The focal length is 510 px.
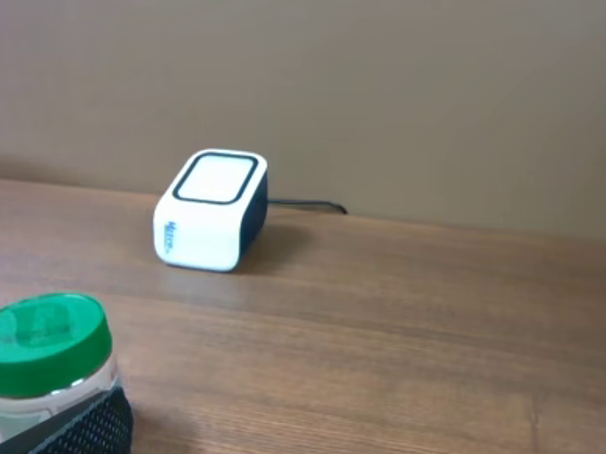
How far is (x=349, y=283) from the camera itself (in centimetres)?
49.5

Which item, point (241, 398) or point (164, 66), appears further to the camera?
point (164, 66)

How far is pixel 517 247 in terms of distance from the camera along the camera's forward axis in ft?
1.834

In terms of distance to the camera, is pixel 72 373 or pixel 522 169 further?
pixel 522 169

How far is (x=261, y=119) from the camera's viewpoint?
63.0cm

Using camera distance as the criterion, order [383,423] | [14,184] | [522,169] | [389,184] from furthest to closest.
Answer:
[14,184] → [389,184] → [522,169] → [383,423]

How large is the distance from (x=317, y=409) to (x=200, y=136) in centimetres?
42.1

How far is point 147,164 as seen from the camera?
703 mm

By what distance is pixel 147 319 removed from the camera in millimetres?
449

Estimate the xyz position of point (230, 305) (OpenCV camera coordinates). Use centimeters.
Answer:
(-6.3, 7.0, 46.6)

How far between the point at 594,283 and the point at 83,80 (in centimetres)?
64.7

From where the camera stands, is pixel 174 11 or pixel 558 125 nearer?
pixel 558 125

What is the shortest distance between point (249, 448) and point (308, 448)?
36 mm

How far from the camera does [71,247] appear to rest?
57.5 centimetres

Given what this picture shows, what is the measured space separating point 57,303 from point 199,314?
149 millimetres

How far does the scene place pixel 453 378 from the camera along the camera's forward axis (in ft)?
1.209

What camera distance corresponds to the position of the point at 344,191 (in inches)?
25.22

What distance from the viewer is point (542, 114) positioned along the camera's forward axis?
533mm

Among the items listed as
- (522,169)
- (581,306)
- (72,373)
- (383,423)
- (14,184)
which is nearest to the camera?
(72,373)

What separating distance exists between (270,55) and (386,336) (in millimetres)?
354

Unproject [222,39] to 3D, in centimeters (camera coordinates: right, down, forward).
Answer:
(-9.0, -21.5, 60.2)

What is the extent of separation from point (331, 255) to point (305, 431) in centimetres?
24.5

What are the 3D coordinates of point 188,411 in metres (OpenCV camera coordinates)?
(-0.075, 0.123, 0.350)
